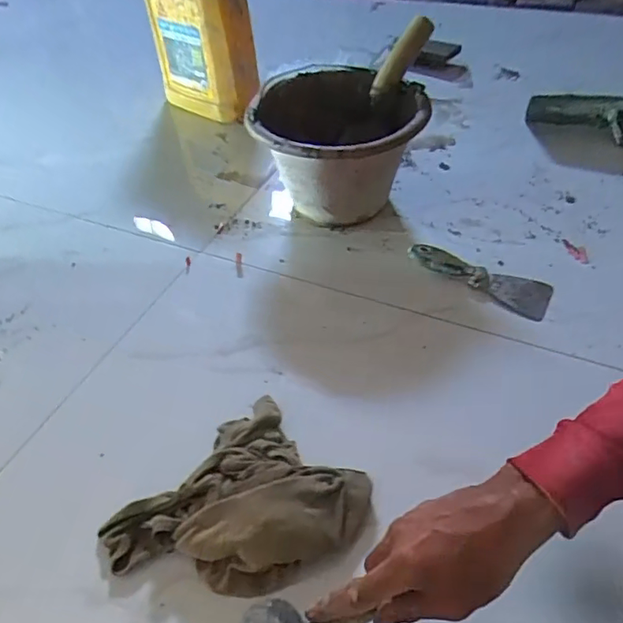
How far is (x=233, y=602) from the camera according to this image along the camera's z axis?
1.521 feet

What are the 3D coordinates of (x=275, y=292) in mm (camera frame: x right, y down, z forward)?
(-49, -26, 726)

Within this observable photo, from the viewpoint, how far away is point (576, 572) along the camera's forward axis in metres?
0.480

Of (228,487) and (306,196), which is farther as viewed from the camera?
(306,196)

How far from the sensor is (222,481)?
0.486 m

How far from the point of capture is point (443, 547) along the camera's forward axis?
36.3 cm

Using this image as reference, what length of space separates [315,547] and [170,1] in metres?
1.002

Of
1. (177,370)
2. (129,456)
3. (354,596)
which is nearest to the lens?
(354,596)

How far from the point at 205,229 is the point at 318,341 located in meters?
0.291

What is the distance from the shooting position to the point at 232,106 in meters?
1.038

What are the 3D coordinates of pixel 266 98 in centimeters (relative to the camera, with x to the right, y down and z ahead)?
(-7.2, -34.4, 85.5)

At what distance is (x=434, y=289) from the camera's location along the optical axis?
69.6cm

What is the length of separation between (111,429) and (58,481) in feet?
0.241

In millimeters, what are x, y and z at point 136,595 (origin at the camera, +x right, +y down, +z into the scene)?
(-155, 251, 468)

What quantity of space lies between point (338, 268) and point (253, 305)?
0.446ft

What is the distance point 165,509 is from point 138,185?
1.994 ft

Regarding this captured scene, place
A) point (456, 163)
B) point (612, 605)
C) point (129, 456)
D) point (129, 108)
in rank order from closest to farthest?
point (612, 605)
point (129, 456)
point (456, 163)
point (129, 108)

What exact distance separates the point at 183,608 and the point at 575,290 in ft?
1.947

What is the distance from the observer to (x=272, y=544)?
0.453m

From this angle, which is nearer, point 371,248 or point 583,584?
point 583,584

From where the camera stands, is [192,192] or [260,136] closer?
[260,136]

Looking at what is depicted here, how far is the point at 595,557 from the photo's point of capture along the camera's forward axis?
0.487 m

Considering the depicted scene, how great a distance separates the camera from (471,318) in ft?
2.193
